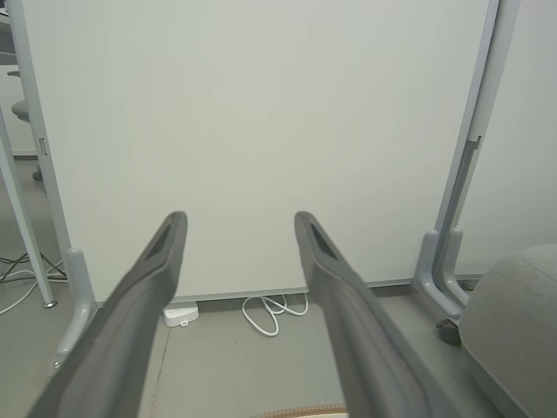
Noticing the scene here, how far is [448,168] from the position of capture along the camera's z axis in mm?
773

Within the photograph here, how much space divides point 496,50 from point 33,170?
111.56 inches

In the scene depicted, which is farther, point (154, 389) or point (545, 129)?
point (545, 129)

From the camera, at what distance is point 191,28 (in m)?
0.52

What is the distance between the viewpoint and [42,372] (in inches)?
23.45

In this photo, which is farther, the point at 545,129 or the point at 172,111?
the point at 545,129

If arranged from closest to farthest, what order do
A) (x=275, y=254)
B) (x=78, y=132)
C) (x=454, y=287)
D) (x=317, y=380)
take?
(x=78, y=132) → (x=317, y=380) → (x=275, y=254) → (x=454, y=287)

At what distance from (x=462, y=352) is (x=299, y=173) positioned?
2.001 feet

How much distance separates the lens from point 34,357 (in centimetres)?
62.8

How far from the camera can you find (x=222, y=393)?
0.61 meters

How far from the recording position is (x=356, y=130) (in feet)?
2.23

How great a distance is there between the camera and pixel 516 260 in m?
0.56

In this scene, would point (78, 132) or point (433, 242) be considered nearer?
point (78, 132)

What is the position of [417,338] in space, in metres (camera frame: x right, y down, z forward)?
(0.364, 0.341, 0.785)

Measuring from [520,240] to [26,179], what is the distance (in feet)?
9.26

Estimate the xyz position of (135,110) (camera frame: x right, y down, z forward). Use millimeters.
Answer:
(-300, -208, 559)

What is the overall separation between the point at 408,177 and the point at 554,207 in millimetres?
528

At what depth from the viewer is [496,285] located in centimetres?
56.7

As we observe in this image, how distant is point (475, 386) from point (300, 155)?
2.141ft

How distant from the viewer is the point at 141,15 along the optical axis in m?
0.50

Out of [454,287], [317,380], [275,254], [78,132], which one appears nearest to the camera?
[78,132]

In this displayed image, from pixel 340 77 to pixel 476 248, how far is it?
675 mm

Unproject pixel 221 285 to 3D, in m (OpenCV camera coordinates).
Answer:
(-0.155, 0.209, 0.771)
